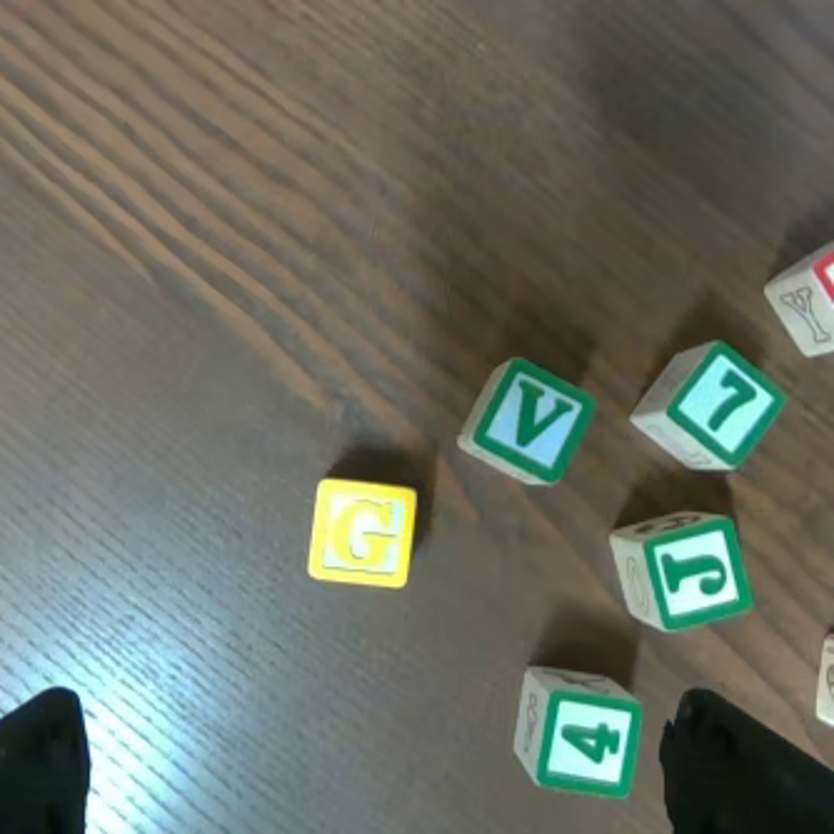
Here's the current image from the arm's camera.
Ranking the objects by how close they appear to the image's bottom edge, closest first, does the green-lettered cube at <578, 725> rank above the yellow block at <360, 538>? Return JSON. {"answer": "yes"}
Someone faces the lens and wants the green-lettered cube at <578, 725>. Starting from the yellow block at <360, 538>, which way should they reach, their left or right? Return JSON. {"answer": "left"}
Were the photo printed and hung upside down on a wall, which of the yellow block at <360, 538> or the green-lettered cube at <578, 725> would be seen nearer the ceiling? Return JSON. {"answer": "the green-lettered cube"}
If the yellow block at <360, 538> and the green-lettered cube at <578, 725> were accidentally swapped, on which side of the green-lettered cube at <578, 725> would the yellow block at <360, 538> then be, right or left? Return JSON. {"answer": "right"}
